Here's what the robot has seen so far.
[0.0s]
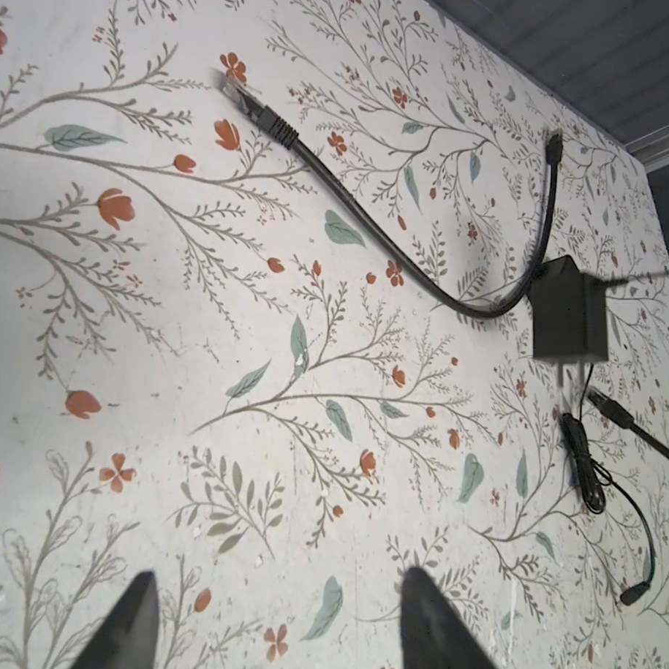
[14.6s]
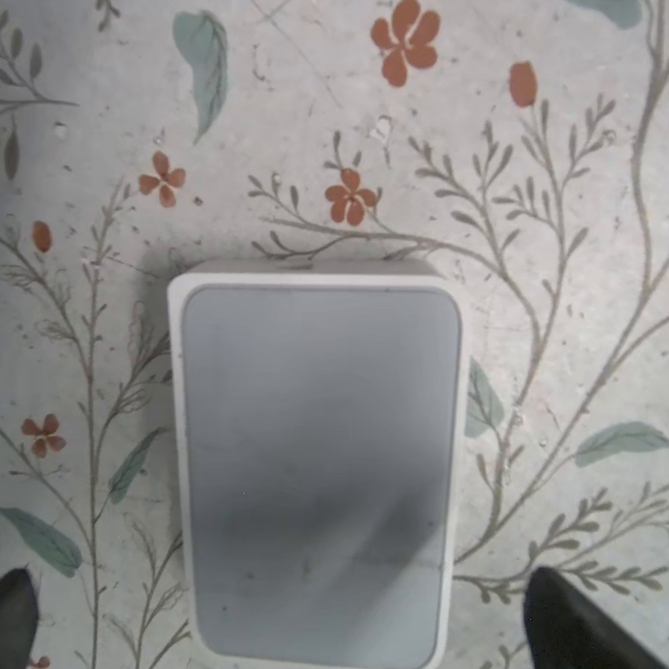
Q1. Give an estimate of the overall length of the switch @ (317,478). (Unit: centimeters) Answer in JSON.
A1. {"value_cm": 10.3}

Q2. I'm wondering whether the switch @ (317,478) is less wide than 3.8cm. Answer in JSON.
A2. {"value": false}

